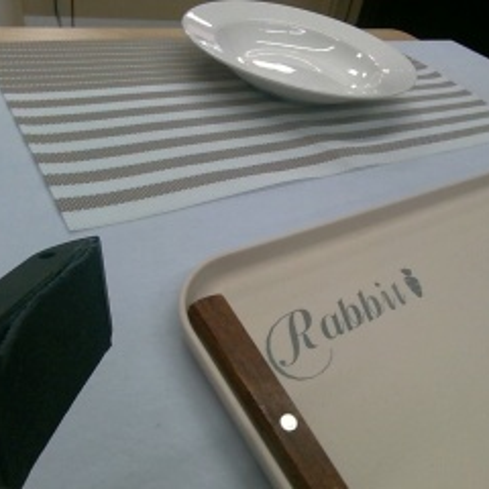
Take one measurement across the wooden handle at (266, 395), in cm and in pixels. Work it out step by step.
Actual size ≈ 1.4 cm
Edge pixels: (246, 409), (280, 387)
Size in pixels = √((280 - 246)² + (409 - 387)²) = 40 px
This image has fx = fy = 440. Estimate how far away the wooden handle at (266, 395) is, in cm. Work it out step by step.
Distance from the camera = focal length × actual size / size in pixels = 440 × 1.4 / 40 = 15.4 cm
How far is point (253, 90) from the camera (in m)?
0.381
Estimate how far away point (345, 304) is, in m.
0.214
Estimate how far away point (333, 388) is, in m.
0.179
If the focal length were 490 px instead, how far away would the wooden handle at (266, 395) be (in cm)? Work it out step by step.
Distance from the camera = focal length × actual size / size in pixels = 490 × 1.4 / 40 = 17.1 cm
